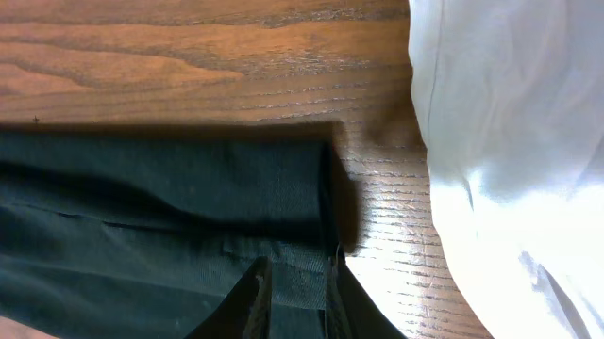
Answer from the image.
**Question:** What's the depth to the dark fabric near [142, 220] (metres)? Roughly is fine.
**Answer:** 0.18 m

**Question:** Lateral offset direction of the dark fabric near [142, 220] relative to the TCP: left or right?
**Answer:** left

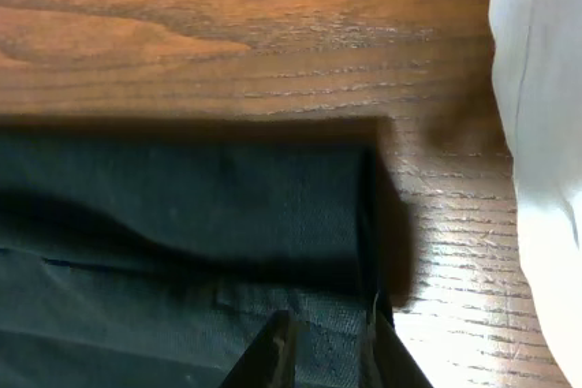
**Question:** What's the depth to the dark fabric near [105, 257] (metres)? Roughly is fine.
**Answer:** 0.17 m

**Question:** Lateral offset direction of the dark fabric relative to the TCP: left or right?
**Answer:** left

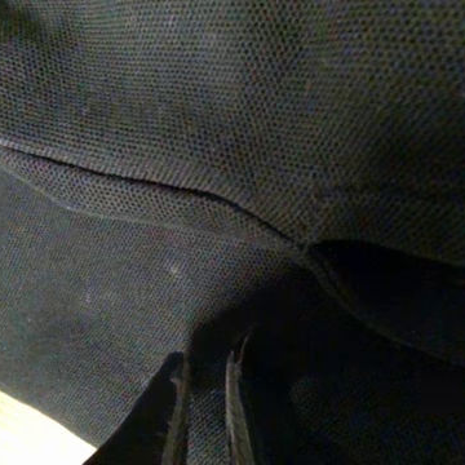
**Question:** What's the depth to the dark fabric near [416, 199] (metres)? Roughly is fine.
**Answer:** 0.07 m

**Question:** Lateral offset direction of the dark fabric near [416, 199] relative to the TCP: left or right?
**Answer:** right

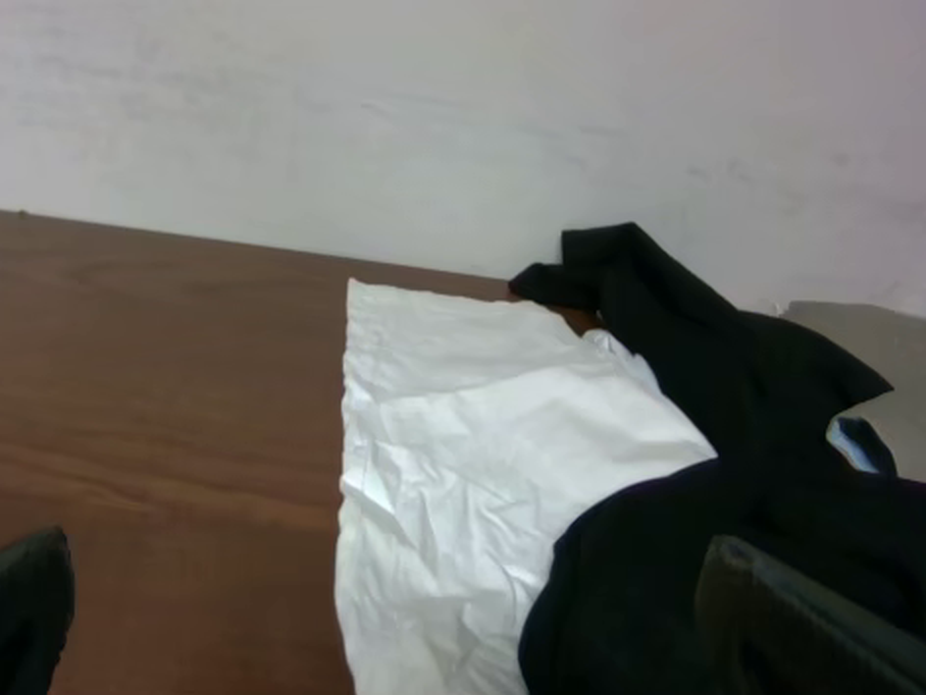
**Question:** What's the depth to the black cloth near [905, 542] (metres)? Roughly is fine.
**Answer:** 0.29 m

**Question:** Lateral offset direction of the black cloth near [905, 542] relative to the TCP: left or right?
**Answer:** right

